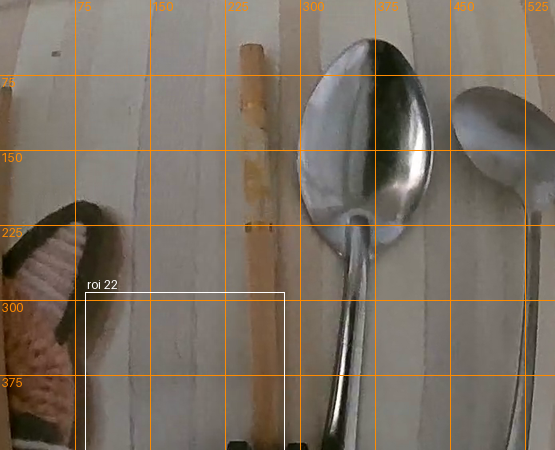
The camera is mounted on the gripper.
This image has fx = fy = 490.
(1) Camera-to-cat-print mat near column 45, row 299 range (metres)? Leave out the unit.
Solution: 0.116
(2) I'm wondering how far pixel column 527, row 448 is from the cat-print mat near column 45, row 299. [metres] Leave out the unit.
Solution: 0.137
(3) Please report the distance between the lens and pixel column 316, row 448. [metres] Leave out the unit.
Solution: 0.113
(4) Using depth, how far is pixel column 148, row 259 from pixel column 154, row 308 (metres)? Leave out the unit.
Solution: 0.012
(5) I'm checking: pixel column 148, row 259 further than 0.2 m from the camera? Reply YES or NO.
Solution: NO.
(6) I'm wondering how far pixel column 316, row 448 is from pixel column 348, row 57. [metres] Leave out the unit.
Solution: 0.100
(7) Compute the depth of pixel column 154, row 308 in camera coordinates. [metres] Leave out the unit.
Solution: 0.117
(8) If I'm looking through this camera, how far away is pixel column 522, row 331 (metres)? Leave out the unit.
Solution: 0.122
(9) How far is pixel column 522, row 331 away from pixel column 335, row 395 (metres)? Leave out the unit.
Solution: 0.056
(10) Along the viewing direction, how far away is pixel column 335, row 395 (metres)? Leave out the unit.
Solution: 0.114
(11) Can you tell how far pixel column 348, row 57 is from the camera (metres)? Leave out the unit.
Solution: 0.124
